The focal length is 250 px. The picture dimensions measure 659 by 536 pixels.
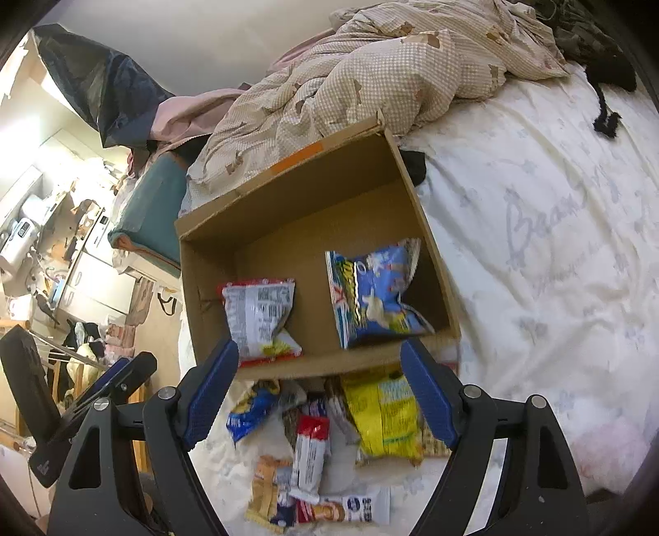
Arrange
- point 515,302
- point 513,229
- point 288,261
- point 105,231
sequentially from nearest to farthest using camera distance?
point 515,302 → point 513,229 → point 288,261 → point 105,231

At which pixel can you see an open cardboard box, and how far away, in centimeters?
(437, 264), 16.1 centimeters

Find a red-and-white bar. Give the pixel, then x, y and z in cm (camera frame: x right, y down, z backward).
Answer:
(310, 458), at (-0.8, 17.8, -19.9)

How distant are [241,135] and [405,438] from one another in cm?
72.7

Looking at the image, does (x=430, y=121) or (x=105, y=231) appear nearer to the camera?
(x=430, y=121)

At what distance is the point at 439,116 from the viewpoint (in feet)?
1.13

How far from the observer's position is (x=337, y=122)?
0.40m

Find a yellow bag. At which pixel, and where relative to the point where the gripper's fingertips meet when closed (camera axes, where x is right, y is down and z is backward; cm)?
(383, 412), offset (5.2, 7.9, -5.5)

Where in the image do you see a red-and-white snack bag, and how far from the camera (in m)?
[257, 318], 0.288 m

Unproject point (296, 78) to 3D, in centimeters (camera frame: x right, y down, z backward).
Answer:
(-5.2, -45.0, -45.8)

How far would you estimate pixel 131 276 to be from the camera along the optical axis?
2.25m

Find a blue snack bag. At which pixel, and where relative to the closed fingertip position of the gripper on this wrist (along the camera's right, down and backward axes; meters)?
(371, 297), offset (0.044, -0.016, -0.089)

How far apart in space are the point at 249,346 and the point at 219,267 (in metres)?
0.13

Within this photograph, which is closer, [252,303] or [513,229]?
[513,229]

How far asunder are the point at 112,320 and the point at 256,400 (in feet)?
7.69

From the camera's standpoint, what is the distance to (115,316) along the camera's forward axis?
6.119 feet

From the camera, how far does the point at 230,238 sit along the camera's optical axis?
0.33 meters

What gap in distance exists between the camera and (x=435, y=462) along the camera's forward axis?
16.7cm

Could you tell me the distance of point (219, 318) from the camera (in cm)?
31.5

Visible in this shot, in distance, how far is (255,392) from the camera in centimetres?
26.2

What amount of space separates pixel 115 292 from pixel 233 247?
2.57m

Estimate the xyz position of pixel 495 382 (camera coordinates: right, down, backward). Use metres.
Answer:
(0.155, 0.095, -0.168)
